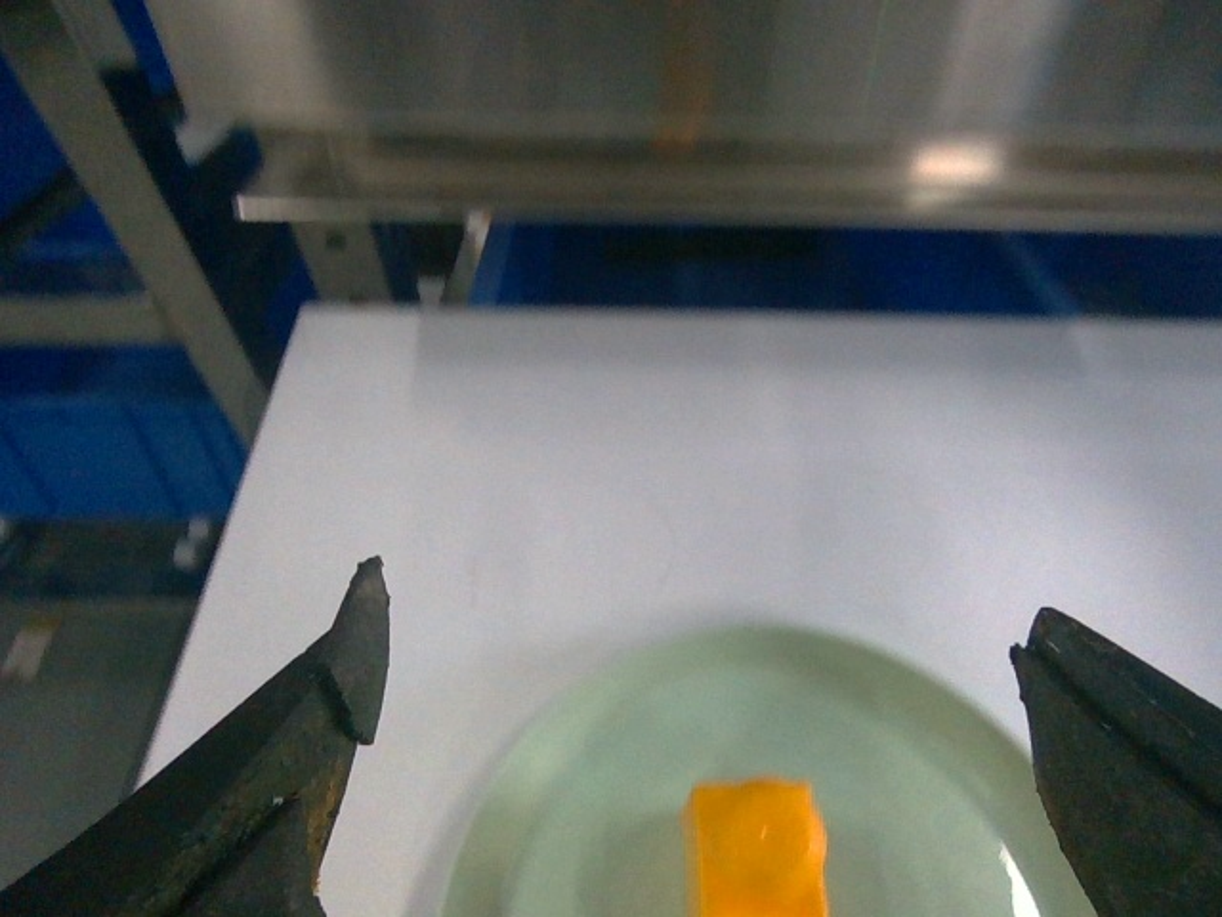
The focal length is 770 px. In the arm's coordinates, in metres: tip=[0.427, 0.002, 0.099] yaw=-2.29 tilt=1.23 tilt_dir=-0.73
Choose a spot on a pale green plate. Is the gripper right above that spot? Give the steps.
Pale green plate: at (594, 805)
Going straight down, the gripper lands at: (659, 893)
Error right in the image ≈ -0.020 m
Error up in the image ≈ 0.024 m
Image right, in the arm's axes = (cos(yaw), sin(yaw)) = (cos(-2.29), sin(-2.29)) = (-0.659, -0.752)
Image up, in the arm's axes = (-sin(yaw), cos(yaw)) = (0.752, -0.659)
Move = error right · image right + error up · image up = -0.020 · (-0.659, -0.752) + 0.024 · (0.752, -0.659) = (0.031, -0.001) m
Goal = tip + move = (0.427, 0.002) + (0.031, -0.001) = (0.458, 0.001) m
Length of the move = √(0.031² + (-0.001)²) = 0.031 m
Lined up (within 0.02 m)? 0.031 ≥ 0.02, so no
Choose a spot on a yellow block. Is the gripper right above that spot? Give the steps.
Yellow block: at (758, 849)
Going straight down, the gripper lands at: (659, 893)
Error right in the image ≈ 0.021 m
Error up in the image ≈ -0.001 m
Image right, in the arm's axes = (cos(yaw), sin(yaw)) = (cos(-2.29), sin(-2.29)) = (-0.659, -0.752)
Image up, in the arm's axes = (-sin(yaw), cos(yaw)) = (0.752, -0.659)
Move = error right · image right + error up · image up = 0.021 · (-0.659, -0.752) + (-0.001) · (0.752, -0.659) = (-0.015, -0.015) m
Goal = tip + move = (0.427, 0.002) + (-0.015, -0.015) = (0.412, -0.013) m
Length of the move = √((-0.015)² + (-0.015)²) = 0.021 m
Lined up (within 0.02 m)? 0.021 ≥ 0.02, so no
